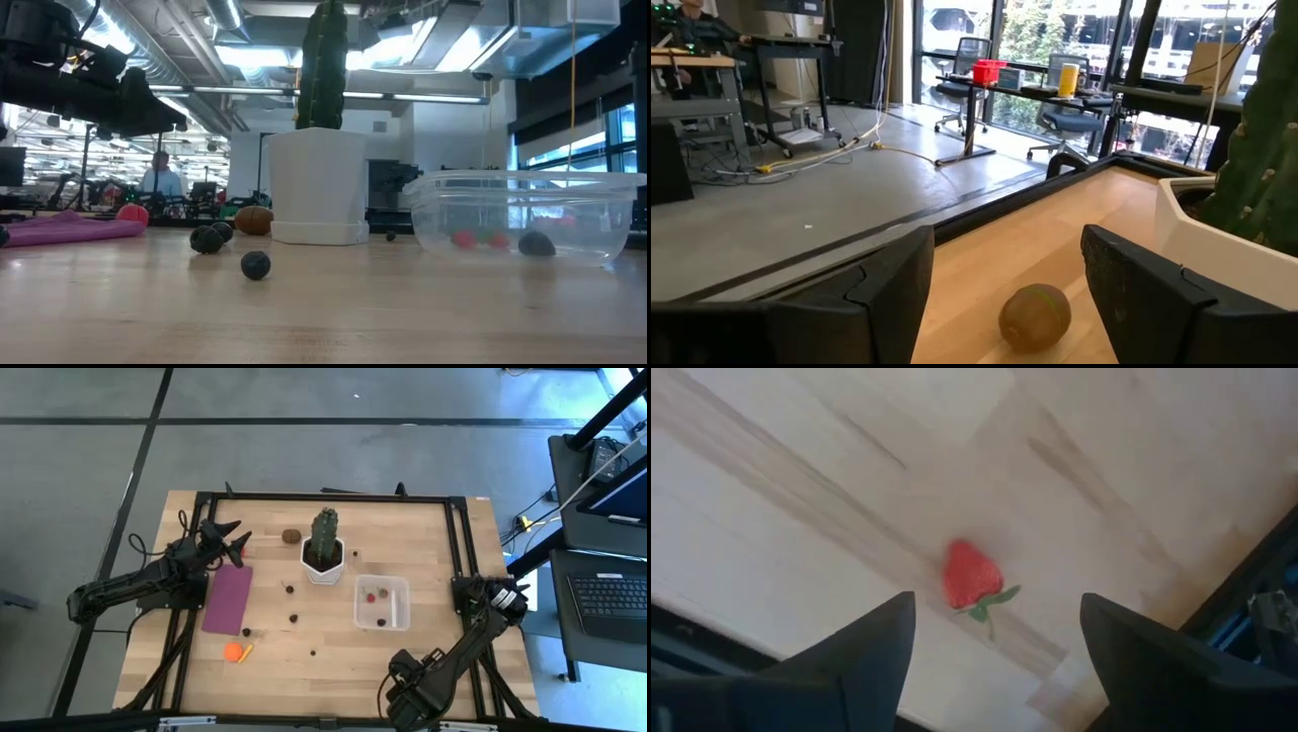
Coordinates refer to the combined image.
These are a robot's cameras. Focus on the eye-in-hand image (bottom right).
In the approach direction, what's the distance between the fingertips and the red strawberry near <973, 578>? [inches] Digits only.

2.1

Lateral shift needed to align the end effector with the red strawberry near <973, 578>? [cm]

left: 1.1

